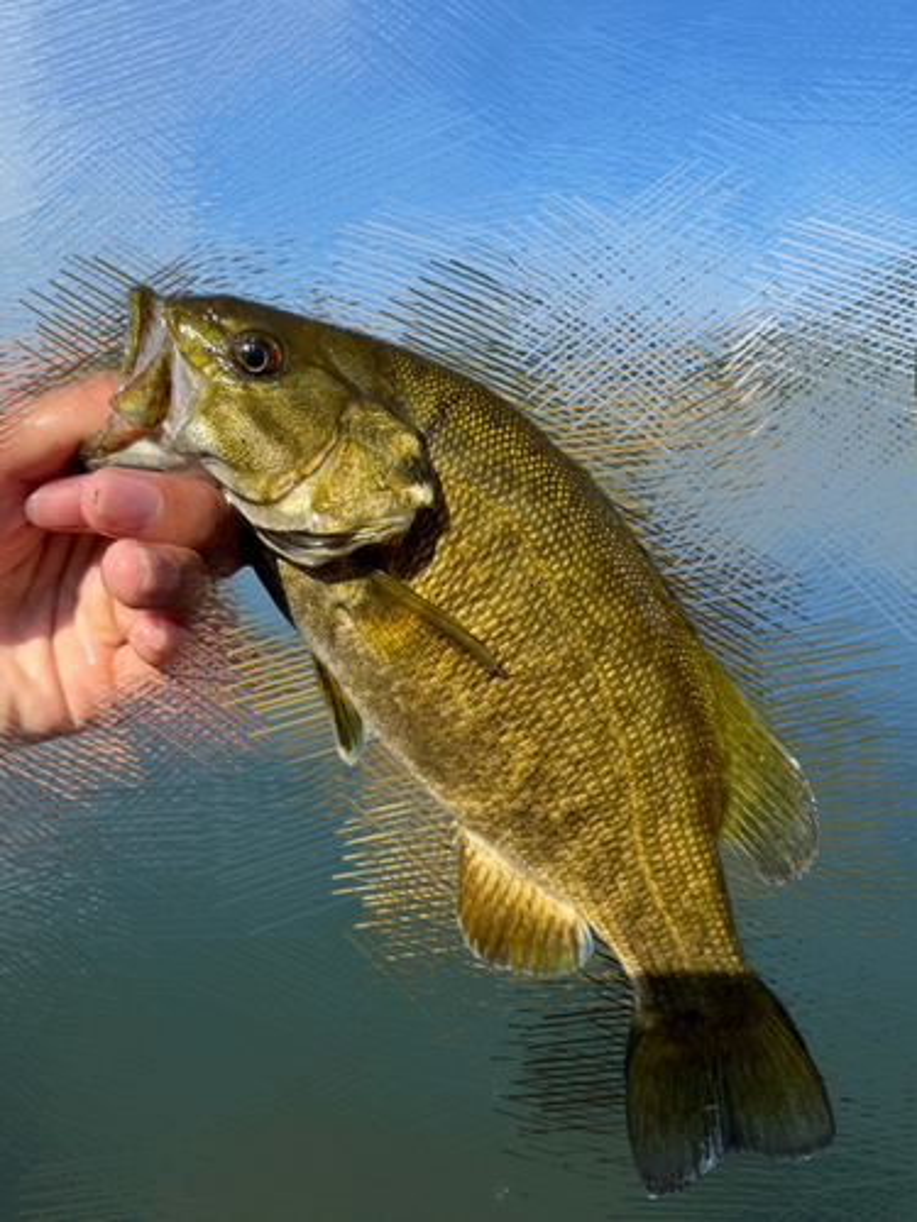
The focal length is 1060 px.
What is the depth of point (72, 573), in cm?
40.2
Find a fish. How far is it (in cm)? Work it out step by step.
Pixel: (507, 690)
Edges: (140, 287), (830, 1137)
Size in pixels = sqrt((830 - 140)**2 + (1137 - 287)**2) = 1095 px
Actual size ~ 28.5 cm
Distance from the camera = focal length * actual size / size in pixels = 1060 * 28.5 / 1095 = 27.6 cm
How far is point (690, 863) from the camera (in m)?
0.293
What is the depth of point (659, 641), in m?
0.283
